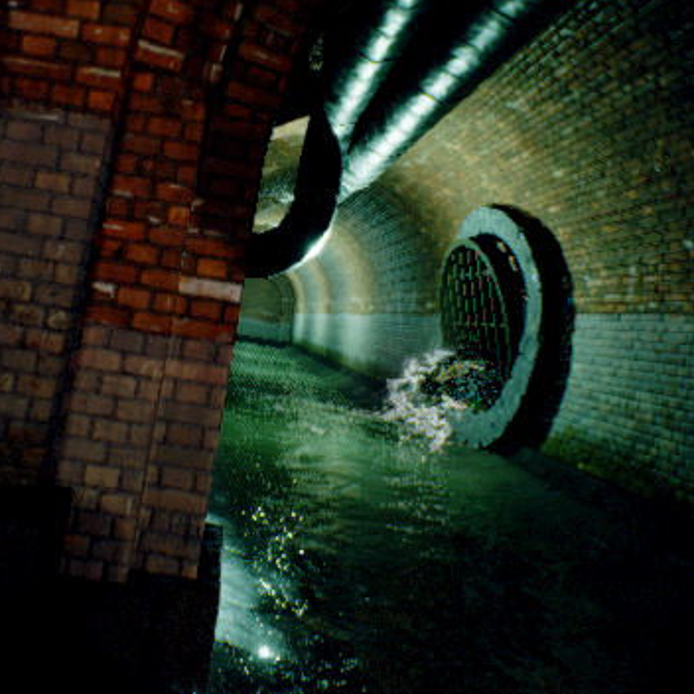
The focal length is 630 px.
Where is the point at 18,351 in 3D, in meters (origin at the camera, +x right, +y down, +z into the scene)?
(-1.32, 0.03, 2.41)

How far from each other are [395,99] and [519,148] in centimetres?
238

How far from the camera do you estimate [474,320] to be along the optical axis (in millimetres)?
9704

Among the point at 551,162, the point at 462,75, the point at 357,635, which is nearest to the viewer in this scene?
the point at 357,635

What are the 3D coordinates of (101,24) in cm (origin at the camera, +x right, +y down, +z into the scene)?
(-101, -134, 234)

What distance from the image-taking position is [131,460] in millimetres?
2605

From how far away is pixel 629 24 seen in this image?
17.1ft

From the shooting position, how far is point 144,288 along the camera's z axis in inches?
101

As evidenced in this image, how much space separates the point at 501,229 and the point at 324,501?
4.42 metres

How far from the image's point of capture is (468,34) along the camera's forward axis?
4.40 metres

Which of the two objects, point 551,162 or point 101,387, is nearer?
point 101,387

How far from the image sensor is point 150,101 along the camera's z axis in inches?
99.6

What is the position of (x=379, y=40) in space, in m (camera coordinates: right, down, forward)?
(0.29, -2.64, 5.21)

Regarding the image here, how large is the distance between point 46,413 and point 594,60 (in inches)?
221

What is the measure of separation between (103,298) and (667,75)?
5.05 m

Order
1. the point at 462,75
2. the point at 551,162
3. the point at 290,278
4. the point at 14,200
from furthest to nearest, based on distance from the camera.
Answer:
the point at 290,278 > the point at 551,162 > the point at 462,75 > the point at 14,200

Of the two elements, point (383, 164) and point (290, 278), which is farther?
point (290, 278)

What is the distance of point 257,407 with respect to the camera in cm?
1267

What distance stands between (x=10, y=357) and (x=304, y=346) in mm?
28120

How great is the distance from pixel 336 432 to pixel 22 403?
909 centimetres

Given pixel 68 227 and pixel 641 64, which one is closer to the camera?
pixel 68 227

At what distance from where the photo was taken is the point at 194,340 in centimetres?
278

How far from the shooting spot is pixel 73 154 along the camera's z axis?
7.82ft
